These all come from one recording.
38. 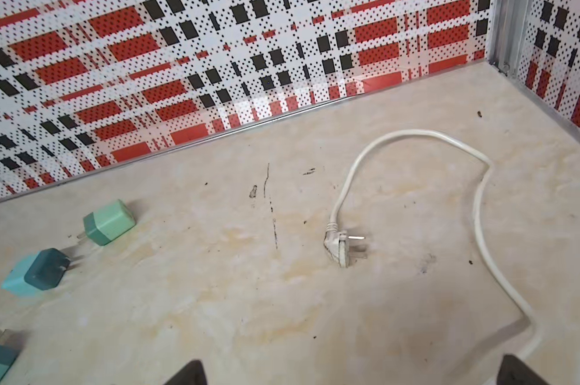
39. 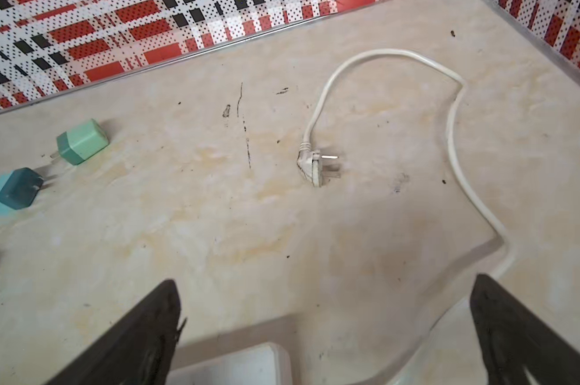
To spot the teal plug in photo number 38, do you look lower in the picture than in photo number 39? yes
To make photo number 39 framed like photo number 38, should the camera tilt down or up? up
